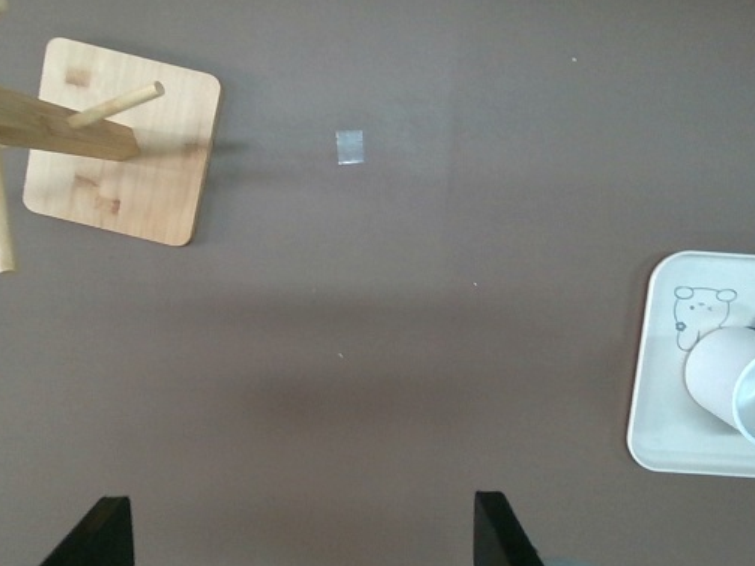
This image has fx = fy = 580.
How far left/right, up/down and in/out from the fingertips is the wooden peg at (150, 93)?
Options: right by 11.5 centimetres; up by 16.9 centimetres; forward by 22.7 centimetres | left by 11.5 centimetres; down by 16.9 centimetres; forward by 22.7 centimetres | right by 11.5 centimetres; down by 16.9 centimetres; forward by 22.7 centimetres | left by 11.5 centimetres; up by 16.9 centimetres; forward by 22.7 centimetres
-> left by 11.5 centimetres; up by 16.9 centimetres; forward by 22.7 centimetres
